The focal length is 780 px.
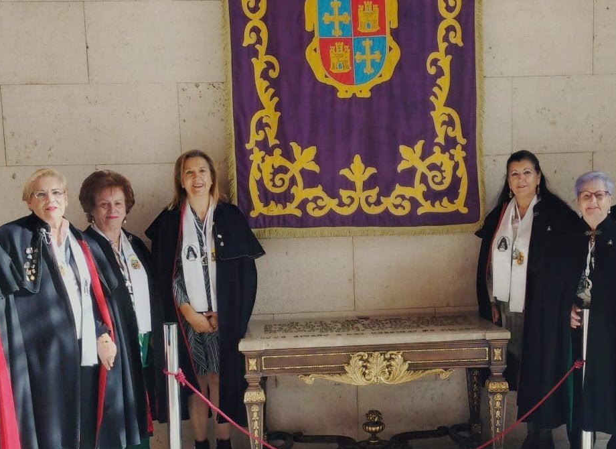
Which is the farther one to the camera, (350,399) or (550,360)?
(350,399)

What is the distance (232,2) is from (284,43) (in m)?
0.36

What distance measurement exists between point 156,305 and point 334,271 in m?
1.03

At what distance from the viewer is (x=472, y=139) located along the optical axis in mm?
4408

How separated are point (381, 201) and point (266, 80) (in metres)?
0.94

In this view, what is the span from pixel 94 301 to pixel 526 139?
8.25 ft

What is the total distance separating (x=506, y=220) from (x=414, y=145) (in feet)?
2.27

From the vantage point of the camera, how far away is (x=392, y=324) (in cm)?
424

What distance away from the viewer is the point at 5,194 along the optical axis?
14.7 feet

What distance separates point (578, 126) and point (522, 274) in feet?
3.36

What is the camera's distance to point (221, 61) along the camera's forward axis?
4.44 m

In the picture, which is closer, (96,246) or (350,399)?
(96,246)

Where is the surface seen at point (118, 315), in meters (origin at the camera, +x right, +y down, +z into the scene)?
(-0.90, 0.44, 3.84)

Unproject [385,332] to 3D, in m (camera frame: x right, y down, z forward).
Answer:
(0.40, 0.56, 4.03)

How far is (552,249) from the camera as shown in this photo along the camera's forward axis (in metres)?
3.82

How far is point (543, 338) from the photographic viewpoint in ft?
12.7

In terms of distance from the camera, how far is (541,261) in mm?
3849

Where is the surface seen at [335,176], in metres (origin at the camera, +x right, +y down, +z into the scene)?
(0.16, -0.27, 4.44)

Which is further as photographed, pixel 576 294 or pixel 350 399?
pixel 350 399

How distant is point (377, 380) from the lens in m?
3.91

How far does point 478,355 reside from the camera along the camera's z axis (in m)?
3.92
